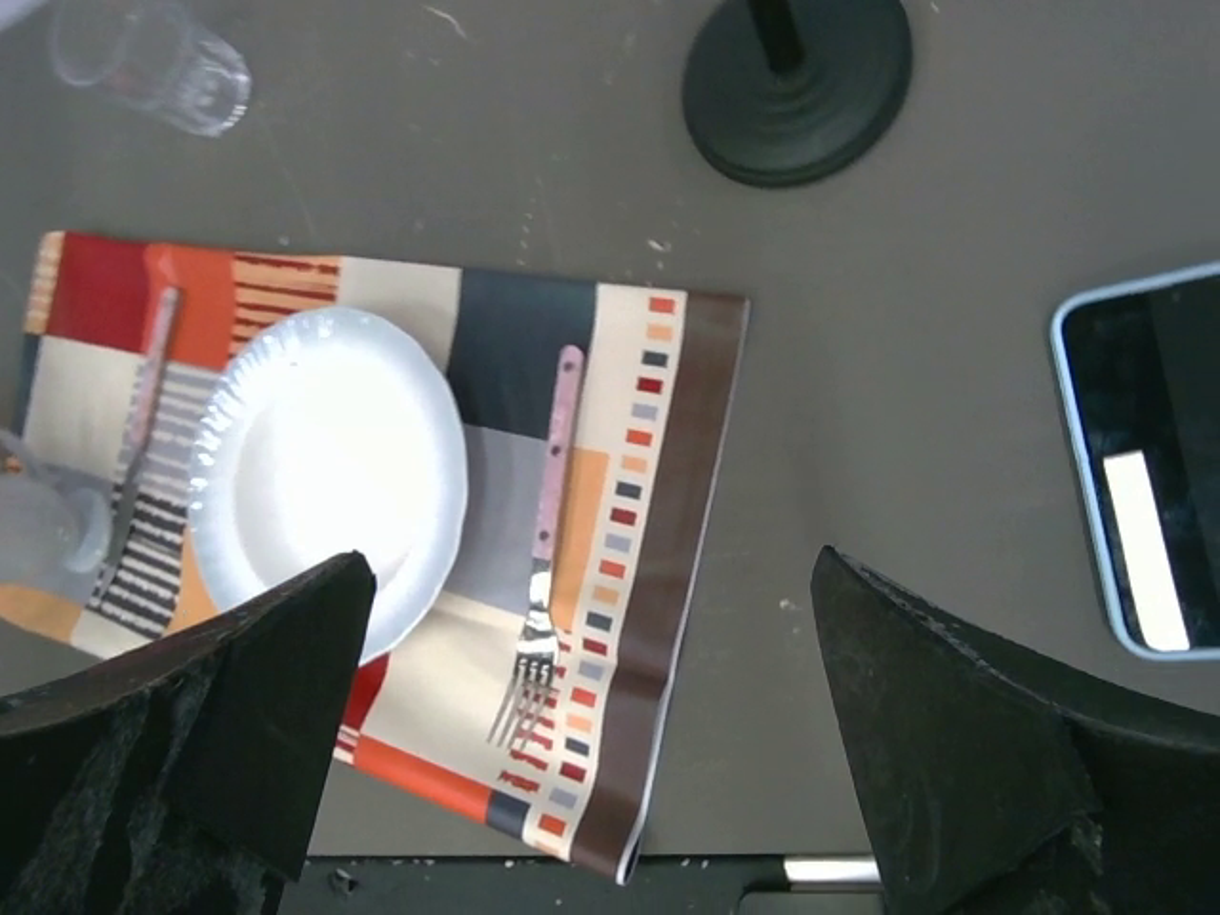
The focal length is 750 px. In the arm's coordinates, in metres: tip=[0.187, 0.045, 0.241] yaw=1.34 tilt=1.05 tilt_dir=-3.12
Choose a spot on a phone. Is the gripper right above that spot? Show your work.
Phone: at (1144, 458)
Spot straight below the gripper: (791, 561)
Gap right in the image: about 0.145 m
Gap up in the image: about 0.041 m
Image right, in the arm's axes = (cos(yaw), sin(yaw)) = (cos(1.34), sin(1.34)) = (0.229, 0.973)
Image up, in the arm's axes = (-sin(yaw), cos(yaw)) = (-0.973, 0.229)
Move = gap right * image right + gap up * image up = 0.145 * (0.229, 0.973) + 0.041 * (-0.973, 0.229) = (-0.007, 0.150) m
Goal = tip + move = (0.187, 0.045) + (-0.007, 0.150) = (0.180, 0.195) m
Length of the move = sqrt((-0.007)^2 + 0.150^2) = 0.150 m
Lined up (within 0.02 m)? 0.150 >= 0.02, so no
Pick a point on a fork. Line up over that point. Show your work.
Fork: at (544, 572)
Spot straight below the gripper: (791, 561)
Gap right in the image: about -0.130 m
Gap up in the image: about -0.007 m
Image right, in the arm's axes = (cos(yaw), sin(yaw)) = (cos(1.34), sin(1.34)) = (0.229, 0.973)
Image up, in the arm's axes = (-sin(yaw), cos(yaw)) = (-0.973, 0.229)
Move = gap right * image right + gap up * image up = -0.130 * (0.229, 0.973) + (-0.007) * (-0.973, 0.229) = (-0.023, -0.128) m
Goal = tip + move = (0.187, 0.045) + (-0.023, -0.128) = (0.164, -0.083) m
Length of the move = sqrt((-0.023)^2 + (-0.128)^2) = 0.130 m
Lined up before the move (within 0.02 m)? 0.130 >= 0.02, so no
